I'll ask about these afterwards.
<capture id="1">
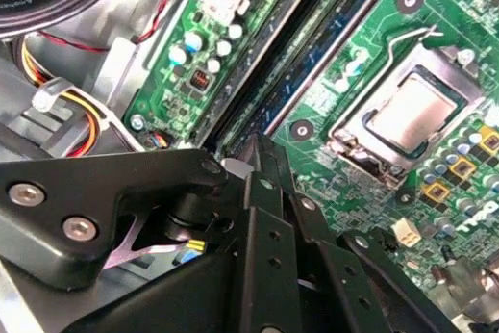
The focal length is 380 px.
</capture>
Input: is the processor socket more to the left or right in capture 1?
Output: right
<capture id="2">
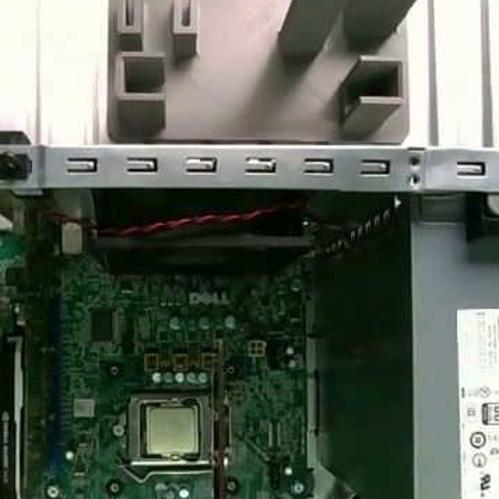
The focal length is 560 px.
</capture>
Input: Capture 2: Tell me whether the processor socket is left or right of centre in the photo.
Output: left
